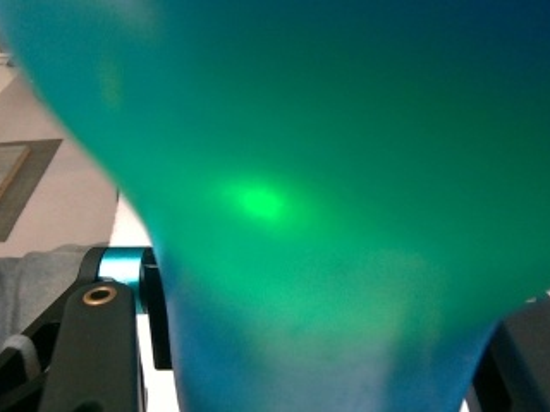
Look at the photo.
How much distance separates the camera from the surface at (x=507, y=354)?
6.7 cm.
Am I right that the surface at (x=272, y=357) is closer to the camera than the surface at (x=6, y=241), or not? Answer yes or no.
yes
Between the surface at (x=133, y=368) and the surface at (x=507, y=354), what's the distance?
I get 6.3 cm.
From where this photo was taken, how far away is the surface at (x=11, y=151)?
That's 154.6 cm.
The surface at (x=133, y=368) or the surface at (x=78, y=179): which one is farther away from the camera?
That would be the surface at (x=78, y=179).
From where this photo was taken, how far away is the surface at (x=24, y=393)?
5.7 cm, roughly.
How far is the surface at (x=11, y=151) away from the surface at (x=272, y=357)?
roughly 190.3 cm
Now find how far the surface at (x=78, y=179) is from the surface at (x=24, y=393).
It's about 155.7 cm.
